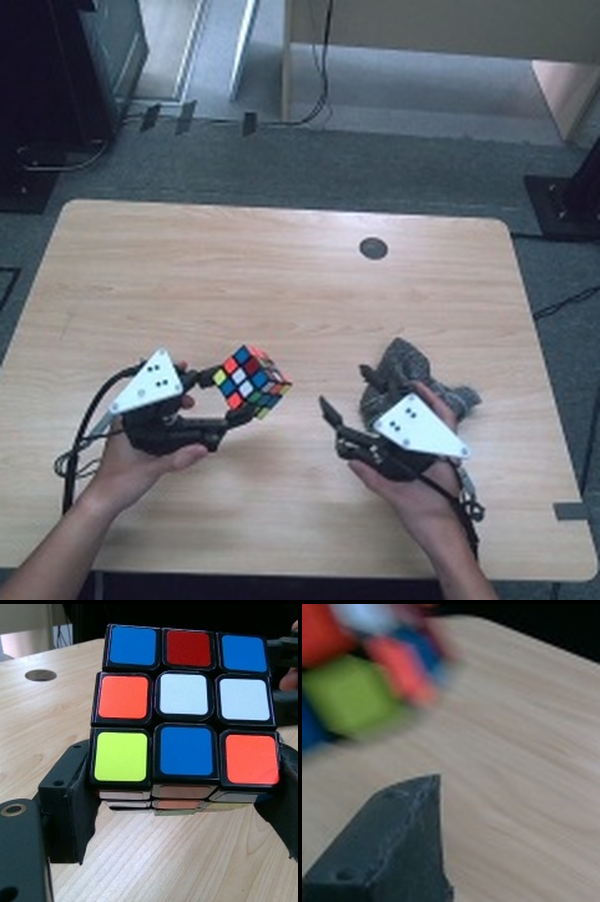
Which is further into the scene, the spot at pixel (x=489, y=821) or the spot at pixel (x=428, y=640)? Answer: the spot at pixel (x=489, y=821)
Quick one: the spot at pixel (x=399, y=897) or the spot at pixel (x=364, y=743), which is farther out from the camera? Answer: the spot at pixel (x=364, y=743)
Depth to the spot at pixel (x=468, y=892), please. [millimeters] Answer: 271mm
the camera and the spot at pixel (x=399, y=605) more than 80mm apart? Reply YES or NO. Answer: YES
How far away does the spot at pixel (x=577, y=865) sit from the point where this was shot? [millimeters] Answer: 290mm
Please estimate how far the spot at pixel (x=428, y=640) lies from the spot at pixel (x=399, y=897). [millimeters] Answer: 89mm
